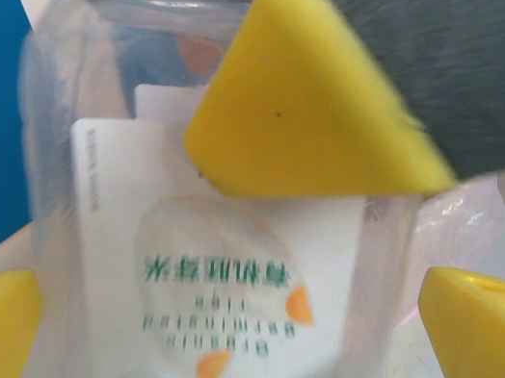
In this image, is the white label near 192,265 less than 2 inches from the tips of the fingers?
yes
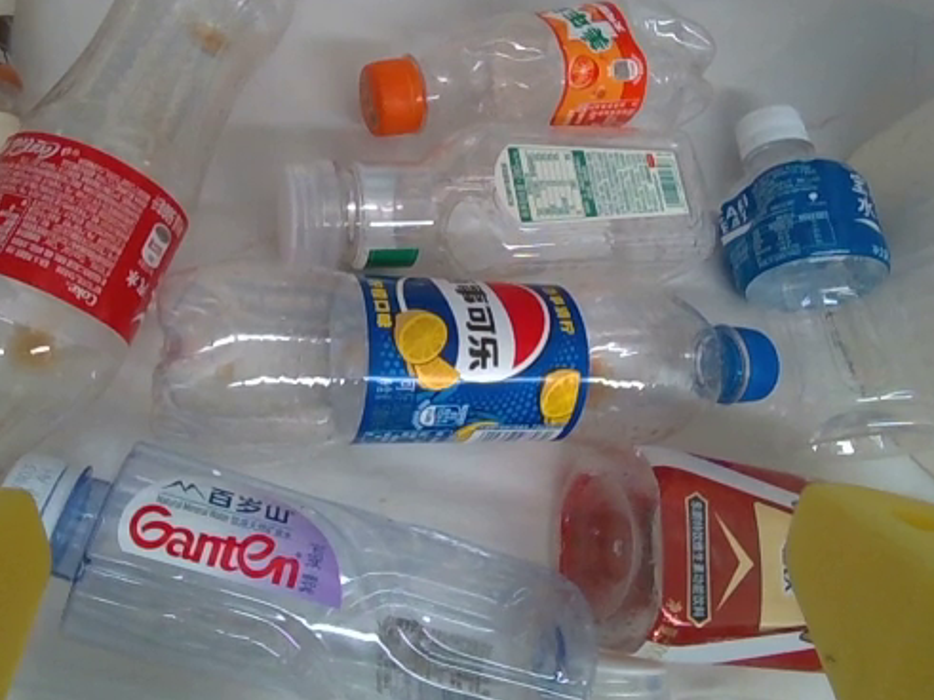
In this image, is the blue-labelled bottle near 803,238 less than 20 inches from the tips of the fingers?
yes
